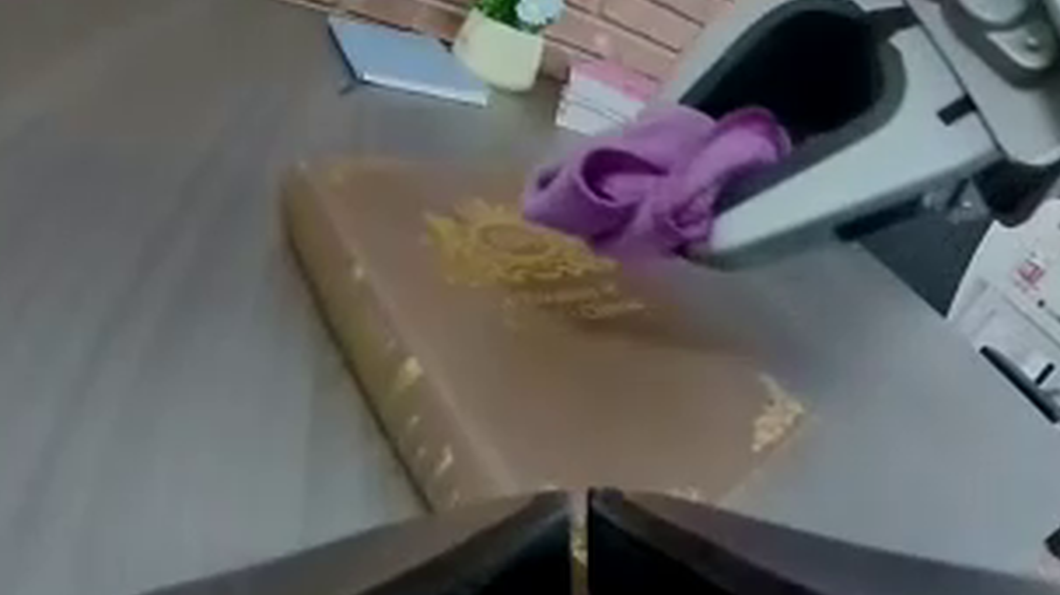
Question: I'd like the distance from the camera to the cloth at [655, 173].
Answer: 15.8cm.

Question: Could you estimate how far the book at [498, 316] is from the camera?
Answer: 18.9cm.

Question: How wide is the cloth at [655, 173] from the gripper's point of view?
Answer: 4.6cm.

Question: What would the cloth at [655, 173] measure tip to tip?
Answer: 8.0cm.

